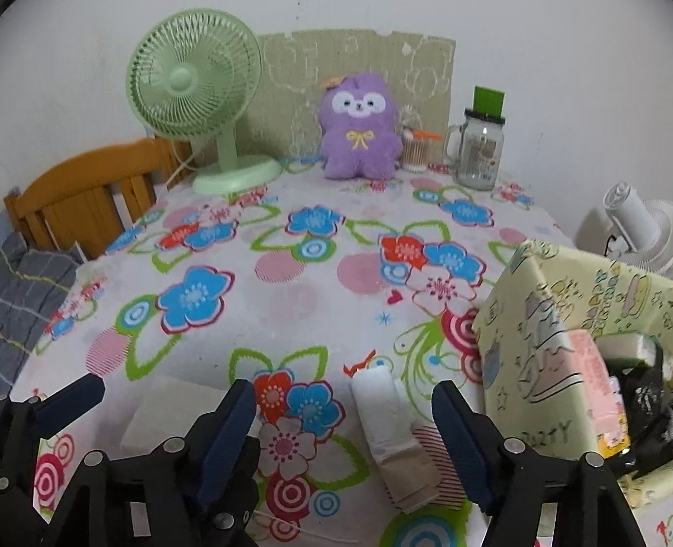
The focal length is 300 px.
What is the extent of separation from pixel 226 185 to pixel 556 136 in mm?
712

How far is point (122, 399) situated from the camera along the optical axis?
0.181 metres

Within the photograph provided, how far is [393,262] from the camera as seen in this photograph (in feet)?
1.002

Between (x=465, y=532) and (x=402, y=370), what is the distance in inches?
4.87

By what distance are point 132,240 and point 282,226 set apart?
244mm

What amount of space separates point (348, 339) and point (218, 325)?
0.373ft

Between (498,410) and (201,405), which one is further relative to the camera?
(201,405)

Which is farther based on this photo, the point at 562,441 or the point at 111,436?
the point at 111,436

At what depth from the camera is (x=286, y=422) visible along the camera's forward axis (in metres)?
0.177

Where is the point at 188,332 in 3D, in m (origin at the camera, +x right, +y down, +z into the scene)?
(-0.131, 0.049, 0.238)

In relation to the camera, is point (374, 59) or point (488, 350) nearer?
point (488, 350)

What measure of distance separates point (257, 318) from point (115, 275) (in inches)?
9.08

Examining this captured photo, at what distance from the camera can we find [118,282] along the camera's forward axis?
0.300 m

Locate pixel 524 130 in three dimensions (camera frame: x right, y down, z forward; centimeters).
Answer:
(40.9, -33.1, 51.5)

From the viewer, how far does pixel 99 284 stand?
298mm

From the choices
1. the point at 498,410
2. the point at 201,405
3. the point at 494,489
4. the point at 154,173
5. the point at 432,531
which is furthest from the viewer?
the point at 154,173

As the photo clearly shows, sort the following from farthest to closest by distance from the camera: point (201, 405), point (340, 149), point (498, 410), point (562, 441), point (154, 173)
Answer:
point (154, 173)
point (340, 149)
point (201, 405)
point (498, 410)
point (562, 441)

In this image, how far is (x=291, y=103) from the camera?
0.545 m

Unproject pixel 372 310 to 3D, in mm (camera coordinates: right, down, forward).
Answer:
(31, 31, 254)

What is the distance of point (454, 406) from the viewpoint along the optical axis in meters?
0.090

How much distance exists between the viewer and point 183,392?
0.570ft

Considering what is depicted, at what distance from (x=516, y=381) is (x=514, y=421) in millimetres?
21

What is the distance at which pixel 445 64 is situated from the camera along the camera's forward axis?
46.4 centimetres
